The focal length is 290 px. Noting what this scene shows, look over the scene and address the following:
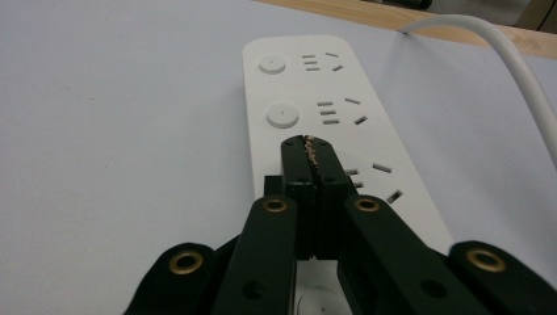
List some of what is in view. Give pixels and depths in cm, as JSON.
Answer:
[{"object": "white power strip", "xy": [315, 110], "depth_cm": 13.4}, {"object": "round switch button", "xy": [283, 117], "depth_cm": 12.8}]

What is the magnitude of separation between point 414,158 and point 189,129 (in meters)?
0.13

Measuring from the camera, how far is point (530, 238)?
126mm

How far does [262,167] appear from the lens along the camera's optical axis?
0.346 feet

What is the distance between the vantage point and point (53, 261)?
11.9 cm

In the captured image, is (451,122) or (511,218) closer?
(511,218)

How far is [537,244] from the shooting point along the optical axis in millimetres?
125

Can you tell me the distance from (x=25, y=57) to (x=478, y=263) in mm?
313

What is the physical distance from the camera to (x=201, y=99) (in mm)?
191

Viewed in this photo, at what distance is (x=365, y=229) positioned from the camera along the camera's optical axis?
61mm

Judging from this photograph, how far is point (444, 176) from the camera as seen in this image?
0.488 feet

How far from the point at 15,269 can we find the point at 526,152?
25.7 centimetres

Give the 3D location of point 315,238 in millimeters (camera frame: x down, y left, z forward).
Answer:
(22, -11, 78)

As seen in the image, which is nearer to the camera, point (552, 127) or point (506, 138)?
point (552, 127)

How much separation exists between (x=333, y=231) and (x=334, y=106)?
7.5cm

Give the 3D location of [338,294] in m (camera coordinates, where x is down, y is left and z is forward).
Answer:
(0.035, -0.016, 0.074)

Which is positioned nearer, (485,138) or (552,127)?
(552,127)

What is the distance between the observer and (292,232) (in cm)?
6.0
